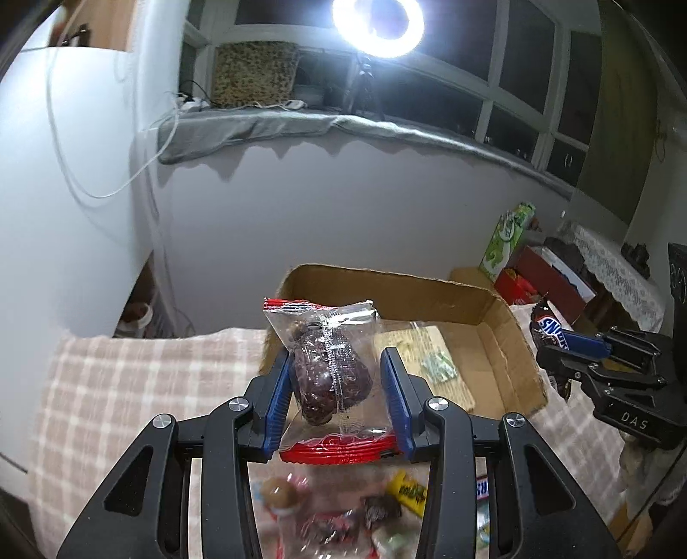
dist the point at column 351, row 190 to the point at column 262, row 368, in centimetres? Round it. 55
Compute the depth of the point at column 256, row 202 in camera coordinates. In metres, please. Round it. 0.60
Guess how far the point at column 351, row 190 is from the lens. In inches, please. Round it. 25
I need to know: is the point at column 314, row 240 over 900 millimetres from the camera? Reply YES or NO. NO
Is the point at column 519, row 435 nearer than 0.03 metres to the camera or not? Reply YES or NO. NO
